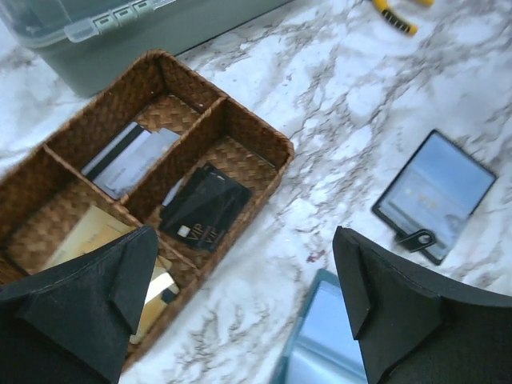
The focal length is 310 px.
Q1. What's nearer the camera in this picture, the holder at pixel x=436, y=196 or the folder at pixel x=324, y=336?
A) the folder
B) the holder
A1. A)

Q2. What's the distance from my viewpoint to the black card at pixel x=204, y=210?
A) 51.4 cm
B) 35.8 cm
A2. B)

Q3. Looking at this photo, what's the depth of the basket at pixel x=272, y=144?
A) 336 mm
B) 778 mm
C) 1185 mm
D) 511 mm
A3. A)

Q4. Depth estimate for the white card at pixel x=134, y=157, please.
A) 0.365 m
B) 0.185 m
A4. A)

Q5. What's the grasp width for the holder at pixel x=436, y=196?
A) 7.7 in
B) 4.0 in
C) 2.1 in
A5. B)

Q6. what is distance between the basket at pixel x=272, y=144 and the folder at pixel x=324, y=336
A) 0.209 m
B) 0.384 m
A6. A)

